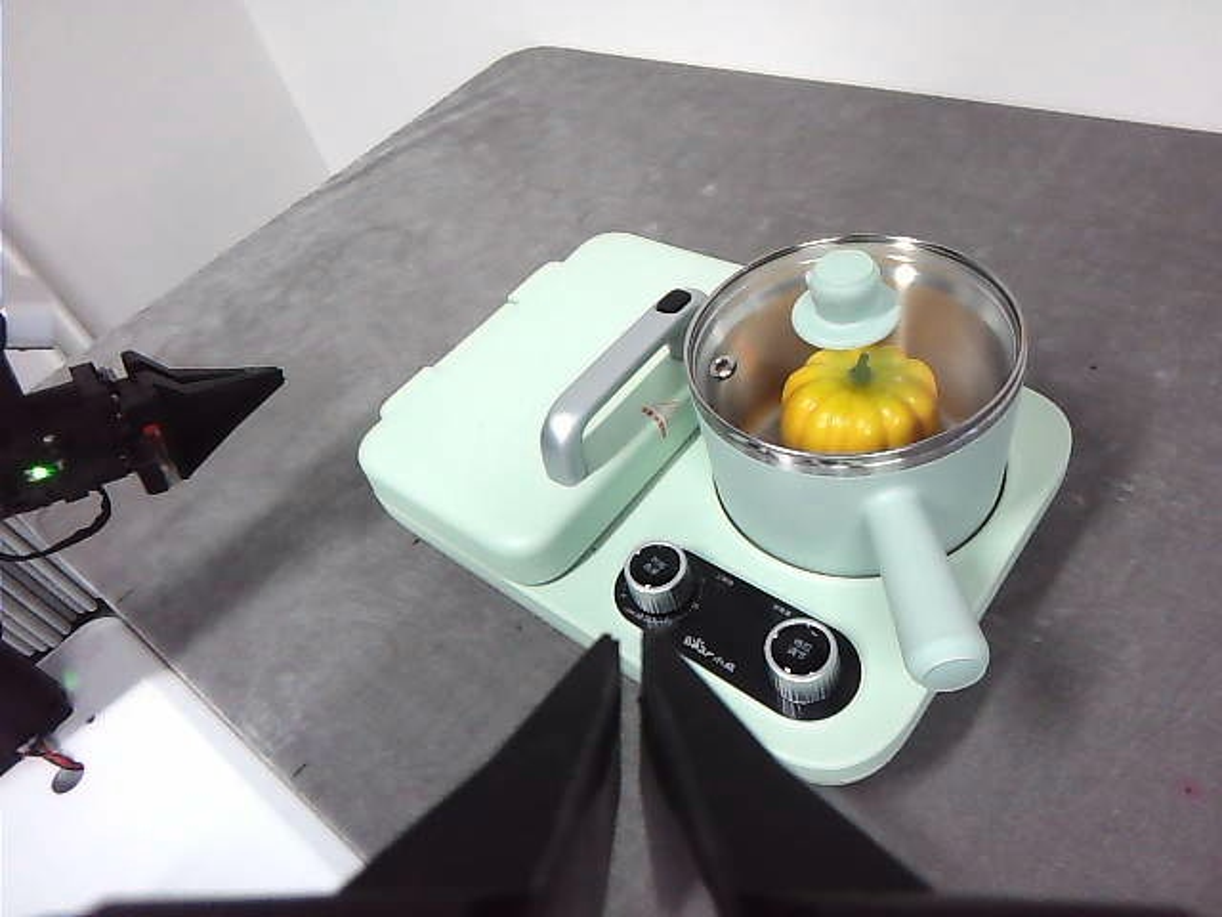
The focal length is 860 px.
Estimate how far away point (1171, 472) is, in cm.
49.1
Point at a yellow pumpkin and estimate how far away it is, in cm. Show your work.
Pixel: (867, 400)
Endpoints: (783, 403), (936, 395)
Apparent size = sqrt((936 - 783)^2 + (403 - 395)^2) = 153 px
Real size: about 7.6 cm
Distance = focal length * real size / apparent size = 860 * 7.6 / 153 = 42.7 cm
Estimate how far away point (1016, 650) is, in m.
0.443
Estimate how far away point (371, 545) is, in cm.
59.1
